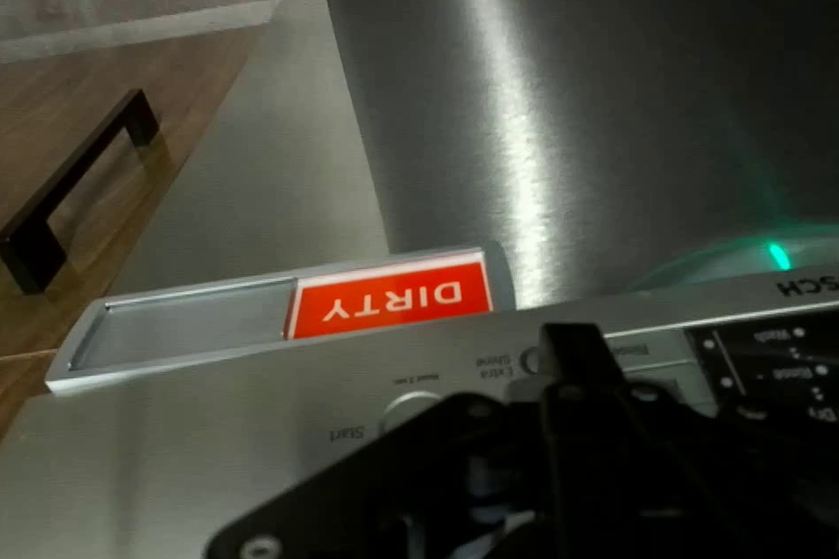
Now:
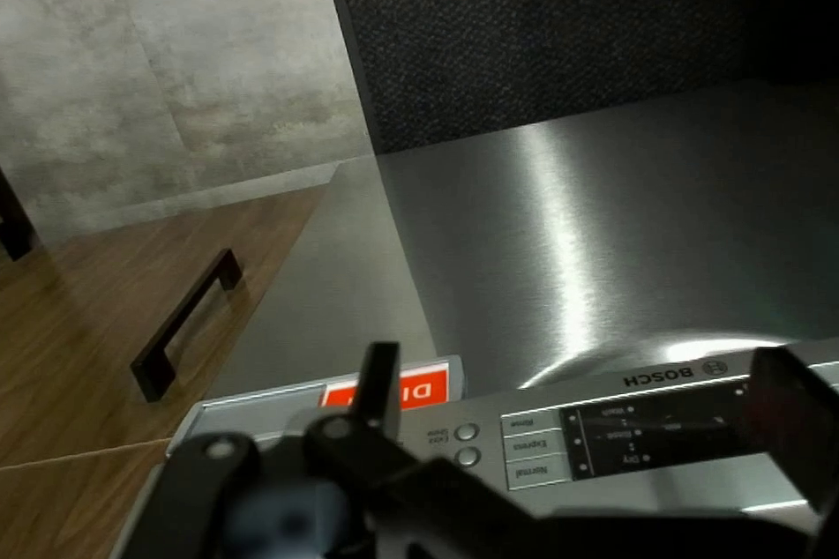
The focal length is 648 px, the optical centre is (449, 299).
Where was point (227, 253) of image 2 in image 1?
[136, 96]
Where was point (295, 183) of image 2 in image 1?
[225, 24]
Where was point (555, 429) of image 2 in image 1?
[686, 362]
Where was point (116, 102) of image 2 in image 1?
out of view
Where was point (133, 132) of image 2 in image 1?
out of view
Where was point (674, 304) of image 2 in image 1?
[788, 182]
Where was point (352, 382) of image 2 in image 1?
[337, 276]
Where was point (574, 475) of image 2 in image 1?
hidden
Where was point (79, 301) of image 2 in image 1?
out of view
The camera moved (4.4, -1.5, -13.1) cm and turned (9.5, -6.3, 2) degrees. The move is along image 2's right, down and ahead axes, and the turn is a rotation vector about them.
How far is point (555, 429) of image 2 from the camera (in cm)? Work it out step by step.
In image 1: (686, 362)
Lens distortion: small
With the camera's turn undone = (686, 362) rotated by (-9.5, 6.3, -2) degrees = (784, 469)
Parallax in x = 784 - 555 = 229 px
Pixels from centre = 784 - 449 = 335 px
Depth = (focal length * move right - pixels from centre * move ahead) / parallax = (648 * 4.4 - 335 * (-13.1)) / 229 = (2851.2 - (-4388.5)) / 229 = 7239.7 / 229 = 31.6 cm
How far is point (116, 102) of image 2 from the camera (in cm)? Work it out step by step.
In image 1: out of view, so can't triangulate
Depth by eye ≈ 97.8 cm
